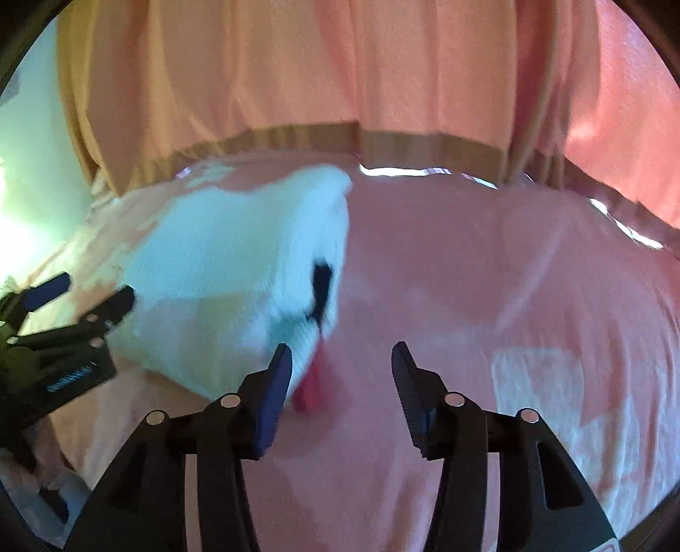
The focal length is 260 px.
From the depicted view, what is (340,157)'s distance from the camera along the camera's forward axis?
18.03 inches

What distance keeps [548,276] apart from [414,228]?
0.168 m

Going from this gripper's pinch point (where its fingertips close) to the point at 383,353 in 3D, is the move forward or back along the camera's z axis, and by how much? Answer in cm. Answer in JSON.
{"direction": "forward", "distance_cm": 6.2}

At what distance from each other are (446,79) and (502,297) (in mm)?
348

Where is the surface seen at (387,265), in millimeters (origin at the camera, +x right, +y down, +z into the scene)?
(45, -19, 253)

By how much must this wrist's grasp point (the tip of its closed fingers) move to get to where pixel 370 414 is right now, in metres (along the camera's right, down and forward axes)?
(0.018, 0.050, 0.031)

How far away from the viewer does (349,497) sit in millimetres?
119

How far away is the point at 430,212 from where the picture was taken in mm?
323

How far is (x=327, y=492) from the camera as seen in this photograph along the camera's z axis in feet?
0.400

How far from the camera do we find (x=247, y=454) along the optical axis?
0.060 metres

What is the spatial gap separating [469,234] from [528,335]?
6.00 inches

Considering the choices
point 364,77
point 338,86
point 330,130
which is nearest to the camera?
point 364,77

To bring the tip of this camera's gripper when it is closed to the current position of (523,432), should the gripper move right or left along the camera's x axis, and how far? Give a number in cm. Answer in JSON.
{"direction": "right", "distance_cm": 5.4}

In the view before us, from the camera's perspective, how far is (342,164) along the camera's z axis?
0.438 m

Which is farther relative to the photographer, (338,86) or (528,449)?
(338,86)

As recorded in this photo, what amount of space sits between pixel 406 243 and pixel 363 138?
22.2cm

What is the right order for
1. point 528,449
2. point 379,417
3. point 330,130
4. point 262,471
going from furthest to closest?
1. point 330,130
2. point 379,417
3. point 262,471
4. point 528,449

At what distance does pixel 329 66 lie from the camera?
13.13 inches

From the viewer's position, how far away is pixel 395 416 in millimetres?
158

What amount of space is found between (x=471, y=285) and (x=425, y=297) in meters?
0.049

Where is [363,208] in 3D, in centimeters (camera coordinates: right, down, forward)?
(2.8, -9.9, 33.0)

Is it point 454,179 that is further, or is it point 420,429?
point 454,179

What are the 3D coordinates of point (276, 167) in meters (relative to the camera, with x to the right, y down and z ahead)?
(-0.123, -0.224, 0.451)

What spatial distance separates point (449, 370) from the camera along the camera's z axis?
0.170 metres

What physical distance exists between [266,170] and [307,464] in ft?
1.532

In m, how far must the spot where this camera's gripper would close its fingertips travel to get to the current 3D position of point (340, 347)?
0.067

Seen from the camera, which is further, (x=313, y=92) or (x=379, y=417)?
(x=313, y=92)
